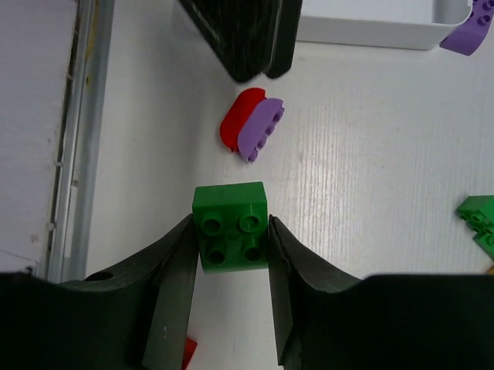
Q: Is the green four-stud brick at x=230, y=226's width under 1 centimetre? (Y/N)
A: N
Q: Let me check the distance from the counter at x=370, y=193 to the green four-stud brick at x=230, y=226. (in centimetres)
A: 21.8 centimetres
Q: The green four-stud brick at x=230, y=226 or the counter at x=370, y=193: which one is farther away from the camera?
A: the counter
